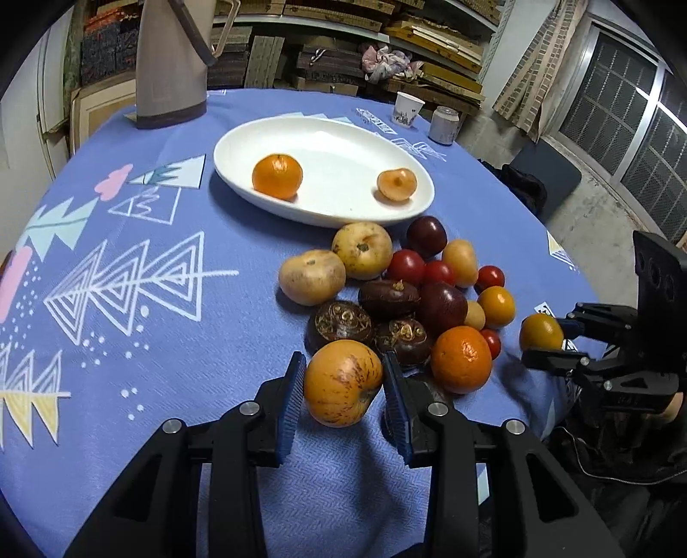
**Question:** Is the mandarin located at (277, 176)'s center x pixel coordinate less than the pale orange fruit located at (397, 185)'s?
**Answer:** yes

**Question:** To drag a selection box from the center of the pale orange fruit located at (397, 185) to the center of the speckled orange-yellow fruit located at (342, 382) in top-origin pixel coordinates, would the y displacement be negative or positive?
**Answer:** positive

